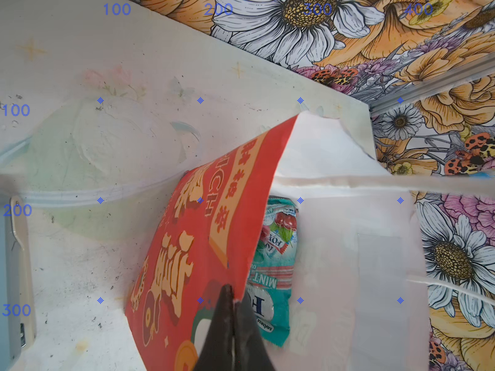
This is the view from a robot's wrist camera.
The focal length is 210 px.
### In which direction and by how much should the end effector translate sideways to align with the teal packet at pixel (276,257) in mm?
right 49 mm

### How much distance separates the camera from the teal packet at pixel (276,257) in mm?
240 mm

